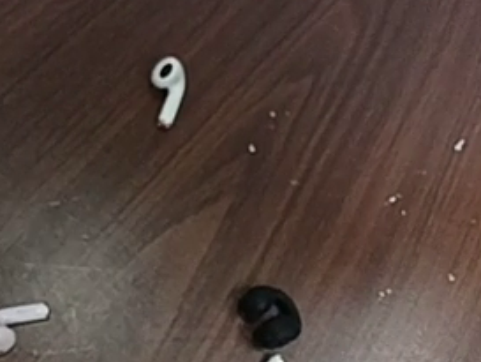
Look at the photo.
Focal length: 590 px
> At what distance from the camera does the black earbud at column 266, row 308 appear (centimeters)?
About 23.3 cm.
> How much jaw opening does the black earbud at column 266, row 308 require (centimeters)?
I'd say 1.9 cm.
